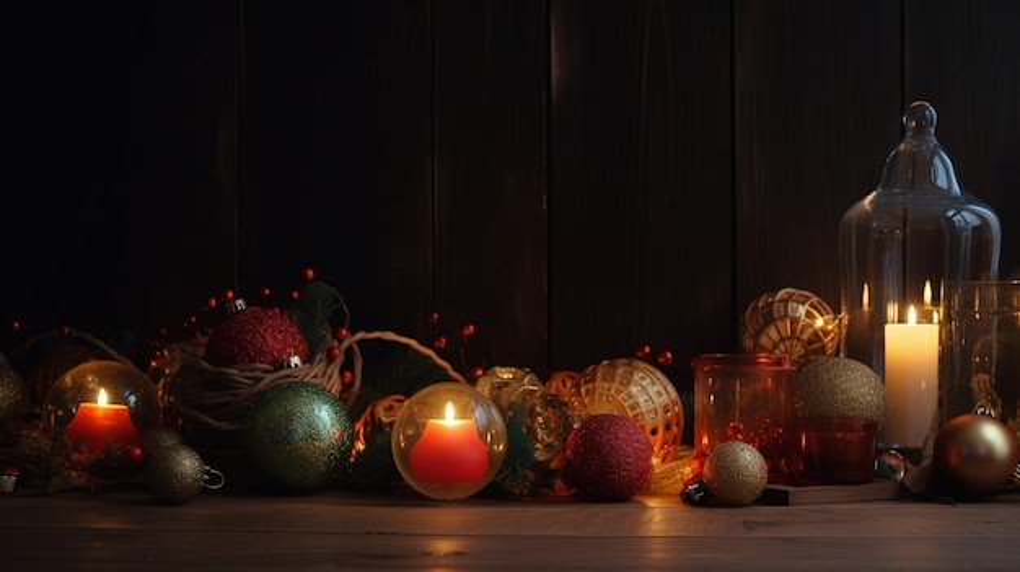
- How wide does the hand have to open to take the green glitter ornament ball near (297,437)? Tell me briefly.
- Just about 0.08 meters.
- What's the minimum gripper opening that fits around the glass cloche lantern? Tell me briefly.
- Around 0.12 meters across.
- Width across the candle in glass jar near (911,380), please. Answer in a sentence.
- My estimate is 0.04 meters.
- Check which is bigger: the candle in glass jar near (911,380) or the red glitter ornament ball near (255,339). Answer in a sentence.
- It'd be the candle in glass jar.
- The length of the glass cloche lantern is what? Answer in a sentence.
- I'd guess 0.28 meters.
